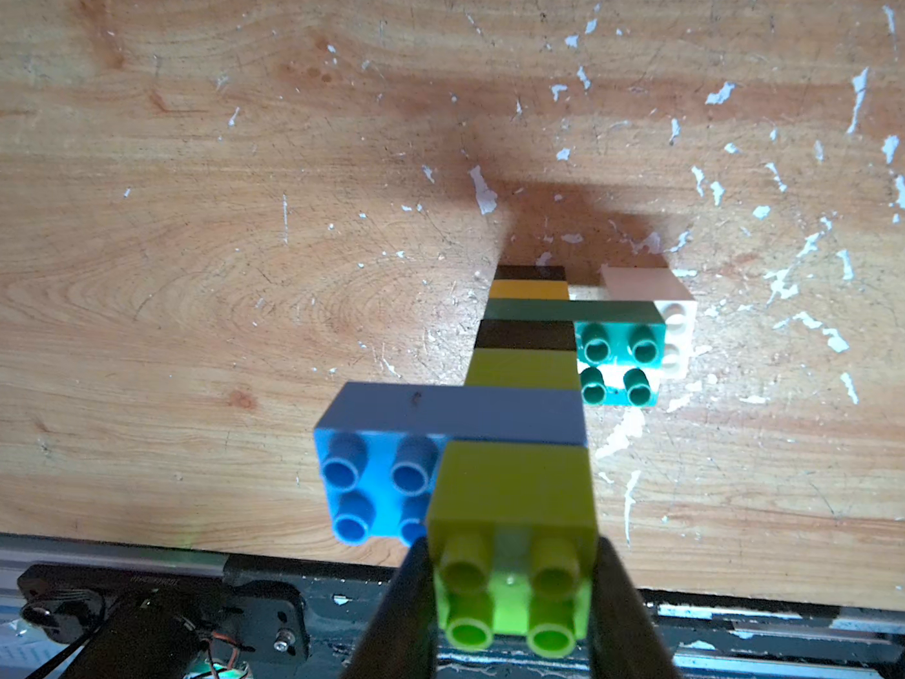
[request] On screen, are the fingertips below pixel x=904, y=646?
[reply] no
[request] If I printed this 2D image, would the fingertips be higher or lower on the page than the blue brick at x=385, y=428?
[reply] lower
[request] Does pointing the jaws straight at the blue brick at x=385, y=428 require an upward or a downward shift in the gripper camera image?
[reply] up
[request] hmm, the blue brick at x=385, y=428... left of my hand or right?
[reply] left
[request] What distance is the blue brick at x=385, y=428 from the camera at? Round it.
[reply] about 0.09 meters
